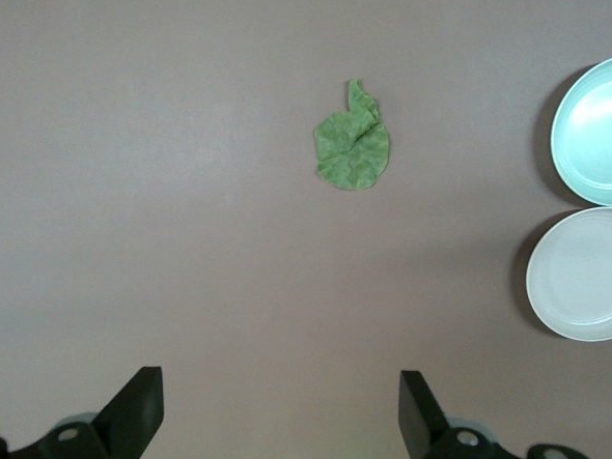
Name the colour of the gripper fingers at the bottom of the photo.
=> Black
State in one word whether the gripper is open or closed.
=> Open
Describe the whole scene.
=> A green, leafy item lies on a plain greyish-beige surface. At the right edge are two round dishes, a mint-green one above a white one, both partly cut off by the frame. Two black gripper fingers reach in from the bottom corners.
Straight-line distance, the spot at pixel x=530, y=439 to the beige plate at x=584, y=277 in centimetres? Round it.
=> 28 centimetres
